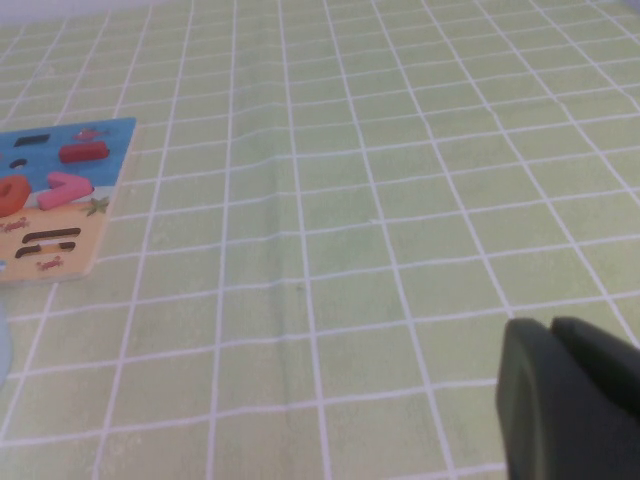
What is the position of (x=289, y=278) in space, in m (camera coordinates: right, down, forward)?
(-0.012, 0.017, 0.317)

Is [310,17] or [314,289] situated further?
[310,17]

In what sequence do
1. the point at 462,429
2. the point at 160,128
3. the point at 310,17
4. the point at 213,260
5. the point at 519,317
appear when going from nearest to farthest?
the point at 462,429 → the point at 519,317 → the point at 213,260 → the point at 160,128 → the point at 310,17

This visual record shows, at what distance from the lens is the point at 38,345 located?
0.302 metres

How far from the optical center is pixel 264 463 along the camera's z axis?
0.787 feet

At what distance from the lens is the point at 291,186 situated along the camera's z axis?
14.90 inches

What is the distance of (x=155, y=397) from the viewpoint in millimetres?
270

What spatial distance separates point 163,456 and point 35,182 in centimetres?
23.6

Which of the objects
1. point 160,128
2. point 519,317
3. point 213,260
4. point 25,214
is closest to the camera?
point 519,317

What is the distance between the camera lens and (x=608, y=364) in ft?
0.307

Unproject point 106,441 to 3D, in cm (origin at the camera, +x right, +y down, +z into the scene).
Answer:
(-8.6, 8.2, 25.6)

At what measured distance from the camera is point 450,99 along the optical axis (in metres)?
0.436

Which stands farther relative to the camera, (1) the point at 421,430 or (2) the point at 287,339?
(2) the point at 287,339

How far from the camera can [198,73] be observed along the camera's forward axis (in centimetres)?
51.8

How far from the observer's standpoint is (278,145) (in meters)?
0.415

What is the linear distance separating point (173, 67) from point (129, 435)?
0.367 m

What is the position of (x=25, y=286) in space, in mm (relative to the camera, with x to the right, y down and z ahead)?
(-157, 22, 335)

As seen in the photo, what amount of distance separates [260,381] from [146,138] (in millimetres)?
244

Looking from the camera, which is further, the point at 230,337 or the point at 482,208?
the point at 482,208

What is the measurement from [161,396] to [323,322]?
0.267 feet

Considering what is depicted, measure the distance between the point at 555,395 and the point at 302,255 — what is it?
0.819 feet

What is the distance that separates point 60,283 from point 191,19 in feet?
1.241

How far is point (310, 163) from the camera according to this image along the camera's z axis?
0.396 meters
